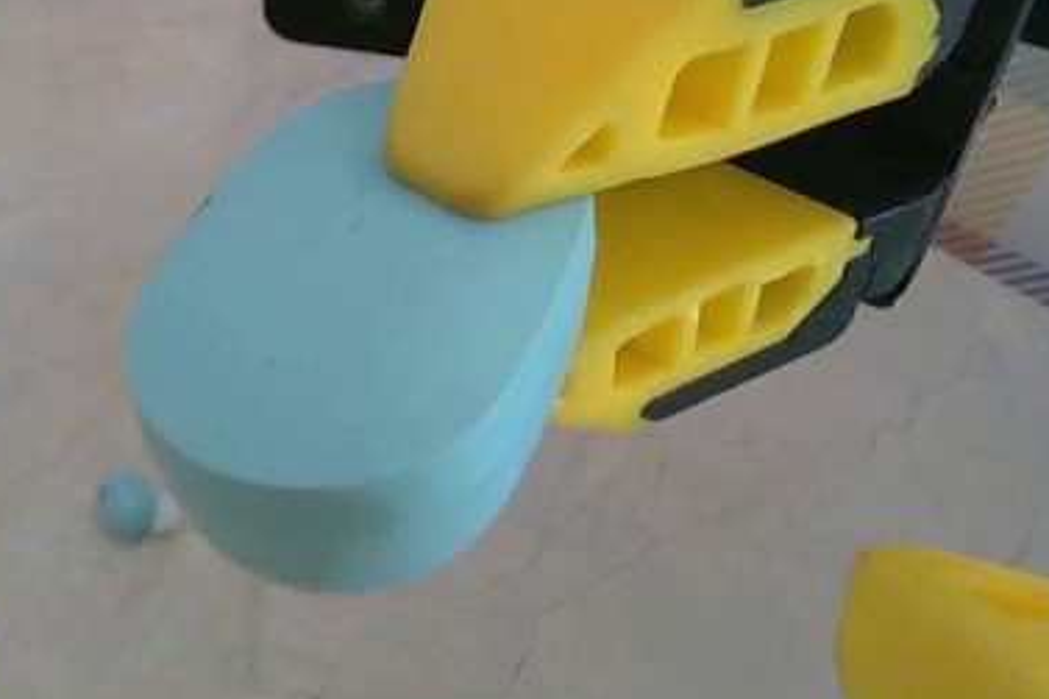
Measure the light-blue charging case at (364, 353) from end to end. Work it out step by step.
Physical span ≈ 4.1 cm
Opposite edges: (177, 243), (531, 452)
Span in the image = √((531 - 177)² + (452 - 243)²) = 411 px
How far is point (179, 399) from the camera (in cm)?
9.8
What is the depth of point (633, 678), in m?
0.341
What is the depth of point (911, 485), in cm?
45.2
